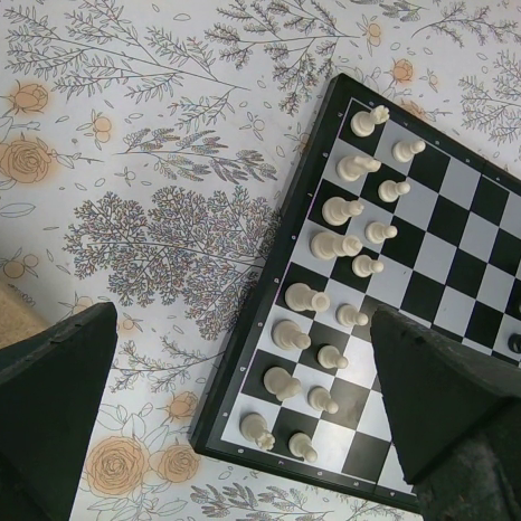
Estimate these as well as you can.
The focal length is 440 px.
Along the approach axis only, how far from the fingertips to the chessboard at column 472, row 225? Tell me briefly.
Around 160 mm forward.

Need the left-right offset of the chessboard at column 472, row 225 wrt the fingertips. Tell me briefly.
Just about 180 mm right.

